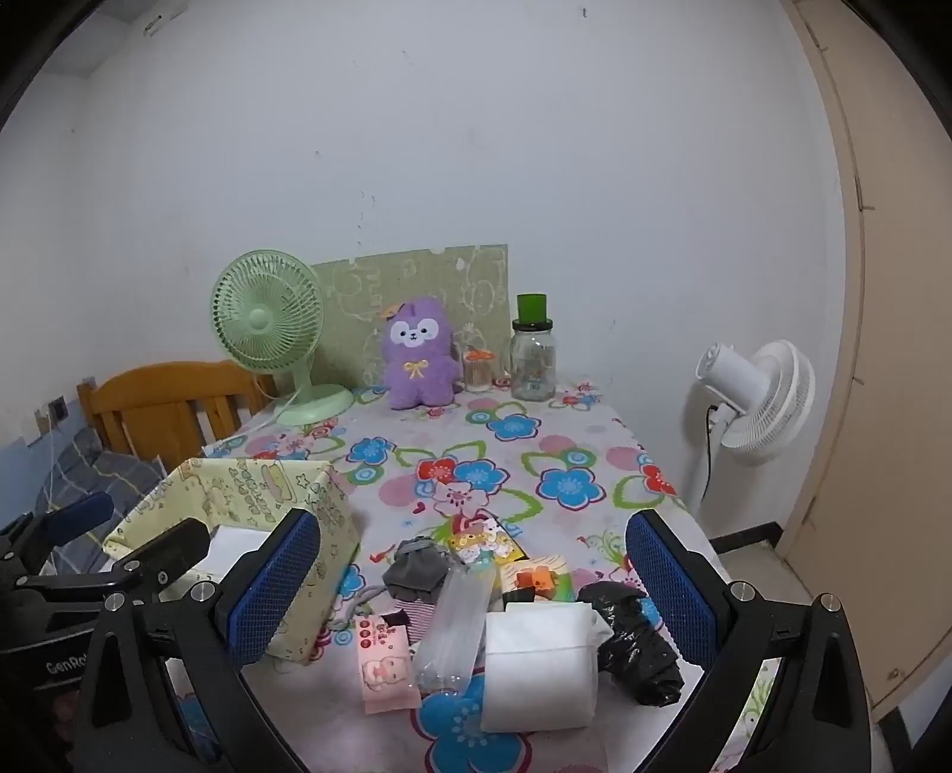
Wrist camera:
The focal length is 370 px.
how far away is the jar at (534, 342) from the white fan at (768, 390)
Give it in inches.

about 20.3 inches

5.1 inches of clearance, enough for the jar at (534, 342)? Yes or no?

yes

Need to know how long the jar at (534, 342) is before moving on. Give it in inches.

about 5.5 inches

